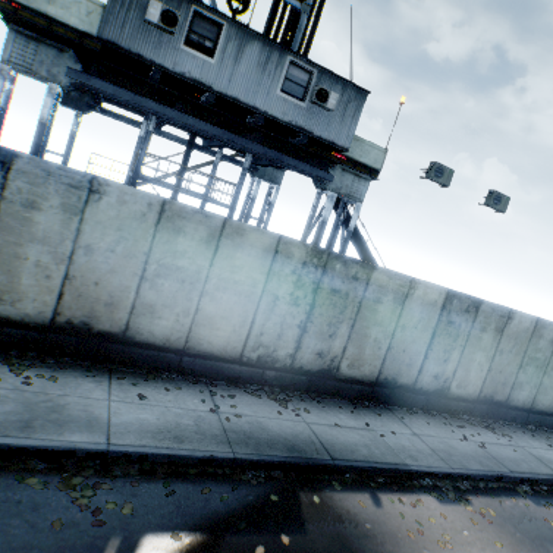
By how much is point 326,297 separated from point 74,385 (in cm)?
527

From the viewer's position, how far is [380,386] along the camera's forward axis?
11.9m

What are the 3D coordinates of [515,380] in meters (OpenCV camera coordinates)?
(7.36, 3.21, 13.44)

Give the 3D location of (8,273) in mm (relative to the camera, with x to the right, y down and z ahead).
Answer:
(-4531, -45, 8946)

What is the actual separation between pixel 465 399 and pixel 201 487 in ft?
29.1

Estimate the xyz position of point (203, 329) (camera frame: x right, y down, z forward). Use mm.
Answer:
(-1446, 1113, 10182)

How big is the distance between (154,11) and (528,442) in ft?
48.6

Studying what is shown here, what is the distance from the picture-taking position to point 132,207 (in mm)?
9244

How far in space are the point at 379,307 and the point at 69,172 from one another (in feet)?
23.2

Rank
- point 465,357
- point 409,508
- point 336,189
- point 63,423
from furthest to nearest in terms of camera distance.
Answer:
point 336,189, point 465,357, point 409,508, point 63,423

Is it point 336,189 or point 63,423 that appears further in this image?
point 336,189

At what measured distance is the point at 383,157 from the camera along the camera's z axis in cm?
1570

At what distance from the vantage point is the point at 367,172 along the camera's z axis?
15.7 metres

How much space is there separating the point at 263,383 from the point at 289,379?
64 cm

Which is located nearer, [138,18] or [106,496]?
[106,496]

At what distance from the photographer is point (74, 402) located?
26.4 ft

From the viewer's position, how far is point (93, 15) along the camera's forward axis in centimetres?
1148

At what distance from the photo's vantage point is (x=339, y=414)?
417 inches

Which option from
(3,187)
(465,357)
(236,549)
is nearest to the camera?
(236,549)

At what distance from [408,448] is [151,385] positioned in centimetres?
545

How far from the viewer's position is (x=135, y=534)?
19.2 ft

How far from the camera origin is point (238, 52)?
12.5 m

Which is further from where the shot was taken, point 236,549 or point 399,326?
point 399,326
